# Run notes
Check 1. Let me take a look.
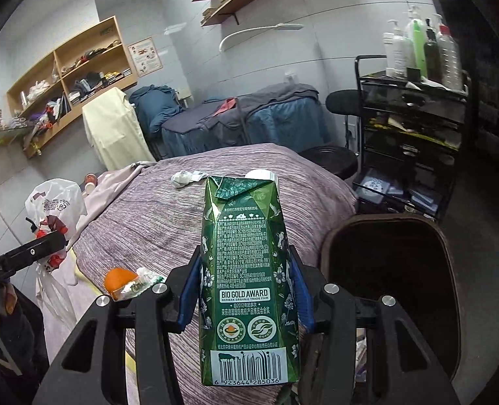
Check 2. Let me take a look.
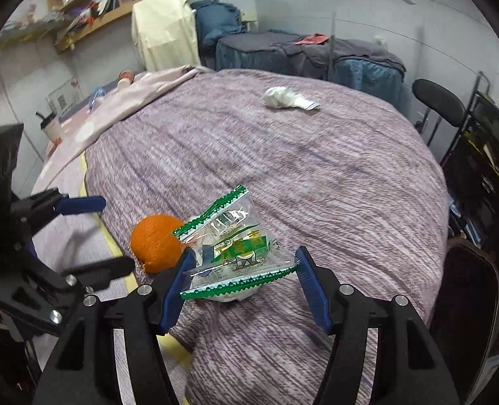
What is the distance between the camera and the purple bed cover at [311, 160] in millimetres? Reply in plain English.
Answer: The depth is 216 millimeters.
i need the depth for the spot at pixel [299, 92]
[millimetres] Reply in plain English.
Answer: The camera is 298 millimeters from the spot at pixel [299, 92].
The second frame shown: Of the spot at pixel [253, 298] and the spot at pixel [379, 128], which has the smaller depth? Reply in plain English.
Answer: The spot at pixel [253, 298] is in front.
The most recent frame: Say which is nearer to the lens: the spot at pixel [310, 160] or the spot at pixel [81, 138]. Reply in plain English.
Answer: The spot at pixel [310, 160].
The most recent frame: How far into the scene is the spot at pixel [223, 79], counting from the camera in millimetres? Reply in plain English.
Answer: I'd say 454 millimeters.
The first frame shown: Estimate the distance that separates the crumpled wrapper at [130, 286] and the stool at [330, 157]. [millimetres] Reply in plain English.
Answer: I'd say 867 millimeters.
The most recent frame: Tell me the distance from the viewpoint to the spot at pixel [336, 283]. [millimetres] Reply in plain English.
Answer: Roughly 81 millimeters.
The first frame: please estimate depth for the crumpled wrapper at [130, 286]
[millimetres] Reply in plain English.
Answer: 218 millimeters or so.
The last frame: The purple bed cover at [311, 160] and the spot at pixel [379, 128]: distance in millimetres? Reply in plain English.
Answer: It's about 113 millimeters.
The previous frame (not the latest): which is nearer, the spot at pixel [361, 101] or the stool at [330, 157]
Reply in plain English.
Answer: It's the spot at pixel [361, 101].
